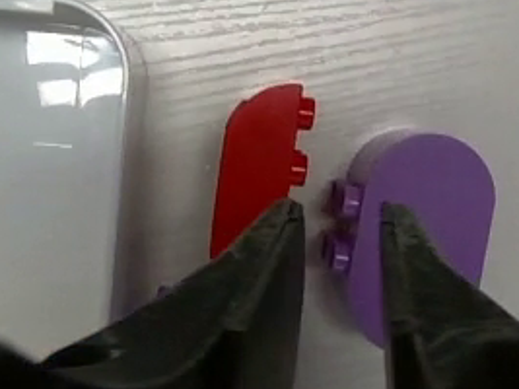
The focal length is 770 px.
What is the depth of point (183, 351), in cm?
7.7
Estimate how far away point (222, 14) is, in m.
0.232
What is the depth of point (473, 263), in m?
0.218
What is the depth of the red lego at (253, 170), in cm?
20.6
